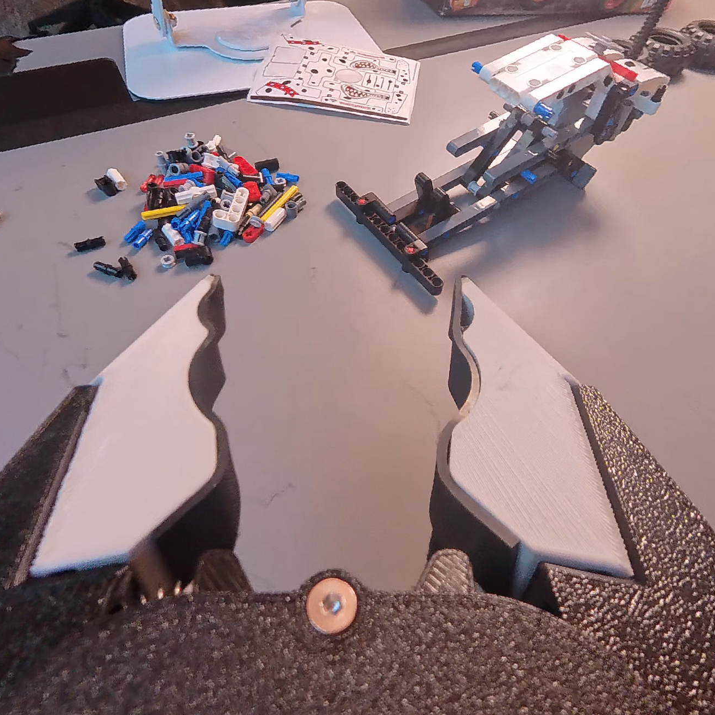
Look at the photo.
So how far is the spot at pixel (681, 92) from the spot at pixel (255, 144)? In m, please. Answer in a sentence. The distance of the spot at pixel (681, 92) from the spot at pixel (255, 144) is about 0.380 m.
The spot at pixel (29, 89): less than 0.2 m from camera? No.
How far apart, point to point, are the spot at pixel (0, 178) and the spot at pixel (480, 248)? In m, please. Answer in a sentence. distance from the spot at pixel (0, 178) to the spot at pixel (480, 248) is roughly 0.318 m
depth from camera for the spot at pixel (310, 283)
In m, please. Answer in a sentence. The depth at the spot at pixel (310, 283) is 0.247 m.
